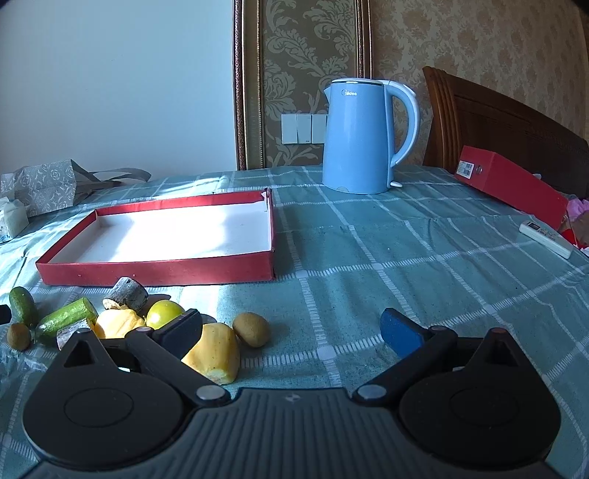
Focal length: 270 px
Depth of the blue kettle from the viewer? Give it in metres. about 0.497 m
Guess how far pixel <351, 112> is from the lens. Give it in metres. about 0.483 m
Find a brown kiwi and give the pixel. <251, 329>
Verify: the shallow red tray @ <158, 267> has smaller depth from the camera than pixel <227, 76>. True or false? true
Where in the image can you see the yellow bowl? yellow bowl not found
